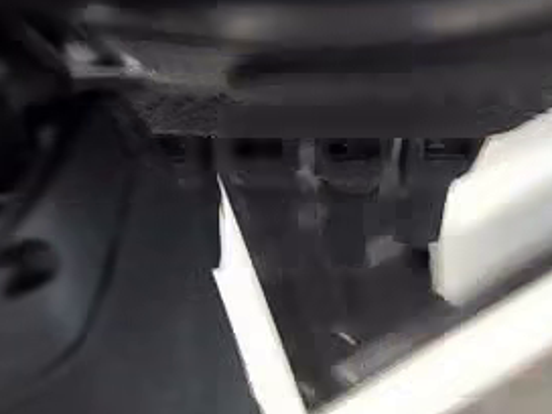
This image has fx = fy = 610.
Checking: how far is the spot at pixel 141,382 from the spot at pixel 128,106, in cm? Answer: 3.0 centimetres
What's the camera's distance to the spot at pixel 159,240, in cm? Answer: 7.1 centimetres
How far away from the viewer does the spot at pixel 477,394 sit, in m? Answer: 0.625 metres
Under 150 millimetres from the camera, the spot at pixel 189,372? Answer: yes
